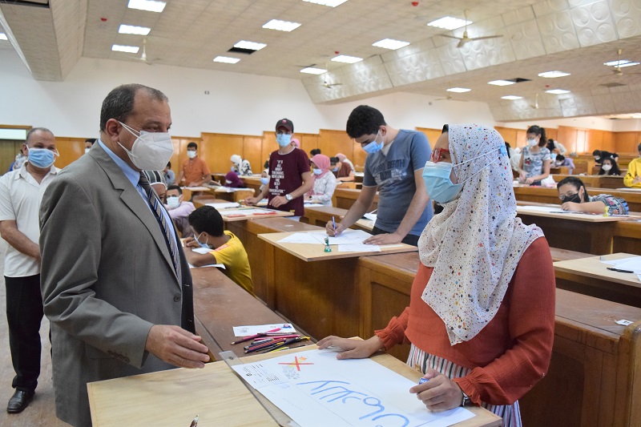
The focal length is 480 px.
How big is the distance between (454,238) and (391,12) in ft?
26.4

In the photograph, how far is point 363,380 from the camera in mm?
1133

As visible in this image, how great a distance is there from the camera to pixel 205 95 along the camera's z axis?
13.7 m

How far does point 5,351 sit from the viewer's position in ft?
11.6

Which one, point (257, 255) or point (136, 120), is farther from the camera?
point (257, 255)

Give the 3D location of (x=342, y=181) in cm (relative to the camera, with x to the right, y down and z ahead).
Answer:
(48, -69, 1035)

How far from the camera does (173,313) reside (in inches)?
52.7

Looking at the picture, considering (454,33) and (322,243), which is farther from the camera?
(454,33)

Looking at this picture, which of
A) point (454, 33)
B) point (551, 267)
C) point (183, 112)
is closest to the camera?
point (551, 267)

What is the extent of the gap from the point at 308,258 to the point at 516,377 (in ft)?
4.31

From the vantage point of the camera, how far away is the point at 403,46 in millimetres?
11094

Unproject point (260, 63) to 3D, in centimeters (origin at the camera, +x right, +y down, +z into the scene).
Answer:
(-161, -398, 1273)

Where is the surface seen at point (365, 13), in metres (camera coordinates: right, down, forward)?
(0.80, -3.54, 8.48)

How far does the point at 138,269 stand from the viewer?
123cm

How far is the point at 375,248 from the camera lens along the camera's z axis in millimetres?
2607

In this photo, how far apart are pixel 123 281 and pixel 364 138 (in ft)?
6.33

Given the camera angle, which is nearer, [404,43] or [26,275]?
[26,275]

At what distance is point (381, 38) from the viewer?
1024 centimetres

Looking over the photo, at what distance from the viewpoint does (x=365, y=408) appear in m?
1.00

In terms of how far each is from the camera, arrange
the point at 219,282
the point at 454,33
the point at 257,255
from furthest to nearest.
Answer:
the point at 454,33 > the point at 257,255 > the point at 219,282

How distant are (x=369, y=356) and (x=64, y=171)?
3.03 ft

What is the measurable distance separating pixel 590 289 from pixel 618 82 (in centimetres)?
1178

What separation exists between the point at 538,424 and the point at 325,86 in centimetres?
1163
